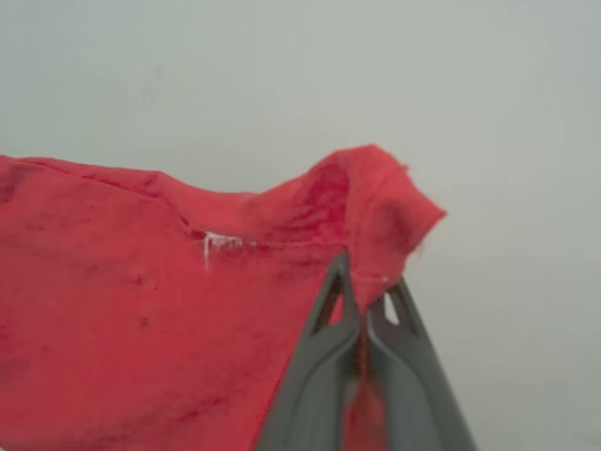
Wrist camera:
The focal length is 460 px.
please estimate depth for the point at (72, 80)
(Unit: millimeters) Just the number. 595
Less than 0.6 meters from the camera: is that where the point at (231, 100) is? Yes
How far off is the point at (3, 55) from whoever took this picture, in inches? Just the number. 25.6
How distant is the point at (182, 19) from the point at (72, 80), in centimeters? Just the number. 19.6
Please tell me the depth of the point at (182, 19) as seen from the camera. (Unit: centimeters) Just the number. 48.2
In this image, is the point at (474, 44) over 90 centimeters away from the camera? No
